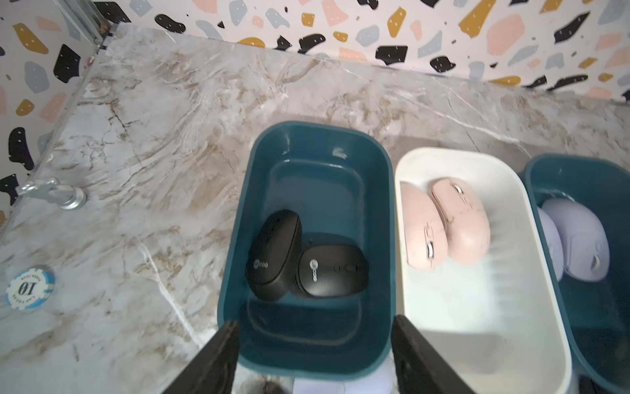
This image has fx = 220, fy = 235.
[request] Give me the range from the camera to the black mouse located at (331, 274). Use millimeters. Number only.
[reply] 246
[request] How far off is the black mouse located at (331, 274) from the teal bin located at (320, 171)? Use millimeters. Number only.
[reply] 134
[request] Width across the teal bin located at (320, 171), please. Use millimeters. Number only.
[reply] 164
